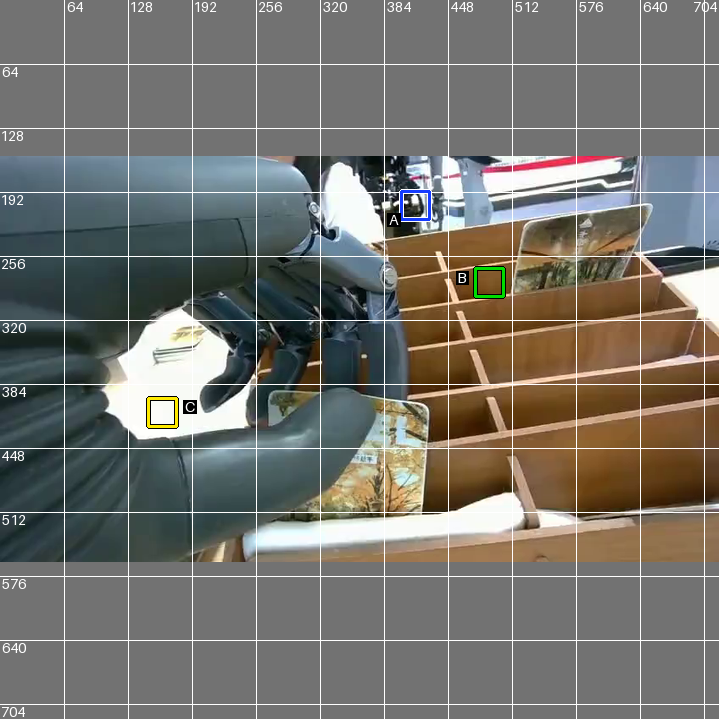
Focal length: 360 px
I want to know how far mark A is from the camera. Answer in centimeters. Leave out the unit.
191.6

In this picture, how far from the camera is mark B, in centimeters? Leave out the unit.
21.7

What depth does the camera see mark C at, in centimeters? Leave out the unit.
35.3

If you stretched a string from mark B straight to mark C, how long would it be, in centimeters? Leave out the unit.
31.9

